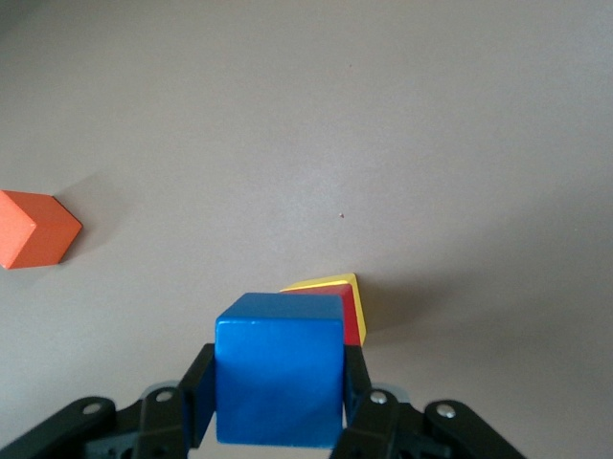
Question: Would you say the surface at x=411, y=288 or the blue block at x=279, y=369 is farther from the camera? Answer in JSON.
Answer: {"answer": "surface at x=411, y=288"}

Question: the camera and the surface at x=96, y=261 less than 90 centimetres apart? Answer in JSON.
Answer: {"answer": true}

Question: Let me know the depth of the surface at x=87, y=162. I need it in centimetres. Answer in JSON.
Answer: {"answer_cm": 35.6}

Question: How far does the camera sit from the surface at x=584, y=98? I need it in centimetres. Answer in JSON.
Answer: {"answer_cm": 25.8}

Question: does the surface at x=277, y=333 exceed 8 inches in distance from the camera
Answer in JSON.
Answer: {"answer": false}

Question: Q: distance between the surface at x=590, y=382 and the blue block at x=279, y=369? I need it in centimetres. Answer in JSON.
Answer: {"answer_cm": 24.6}

